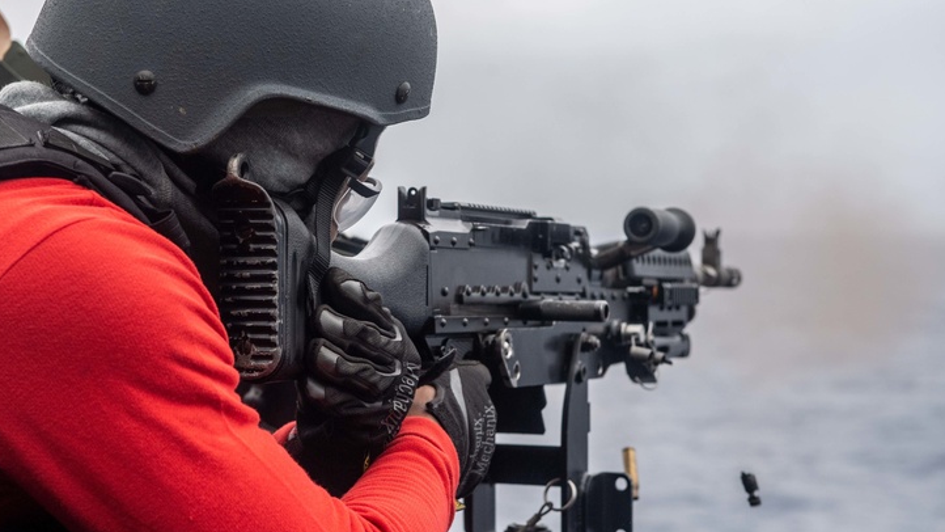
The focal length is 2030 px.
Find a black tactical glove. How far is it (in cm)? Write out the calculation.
Pixel: (351, 381)
Edges: (338, 494), (364, 285)
Span in the image = sqrt((364 - 338)^2 + (494 - 285)^2) = 211 px
Physical span ≈ 14.7 cm
Depth = focal length * physical span / span in the image = 2030 * 14.7 / 211 = 141.4 cm
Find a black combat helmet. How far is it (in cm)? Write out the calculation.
Pixel: (236, 8)
Edges: (43, 4), (432, 12)
Span in the image = sqrt((432 - 43)^2 + (12 - 4)^2) = 389 px
Physical span ≈ 26.1 cm
Depth = focal length * physical span / span in the image = 2030 * 26.1 / 389 = 136.2 cm
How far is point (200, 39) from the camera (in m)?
1.35
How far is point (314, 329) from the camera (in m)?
1.40
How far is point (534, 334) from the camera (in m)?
1.99
